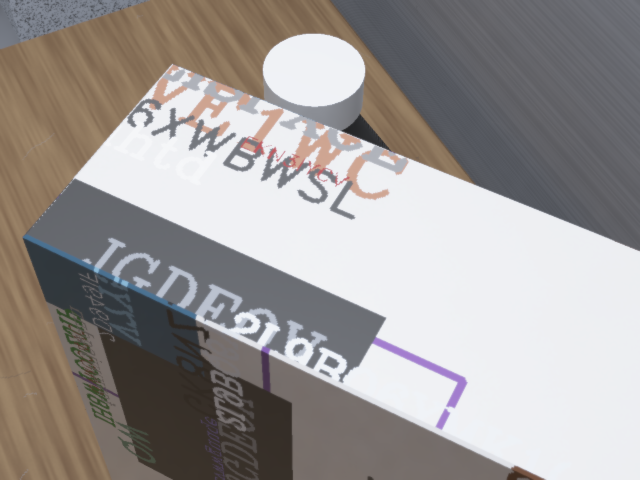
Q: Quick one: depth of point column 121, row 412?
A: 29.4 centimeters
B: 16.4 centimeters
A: A
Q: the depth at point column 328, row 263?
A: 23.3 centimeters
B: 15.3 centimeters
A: A
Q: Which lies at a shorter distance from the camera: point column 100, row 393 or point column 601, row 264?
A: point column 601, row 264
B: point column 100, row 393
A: A
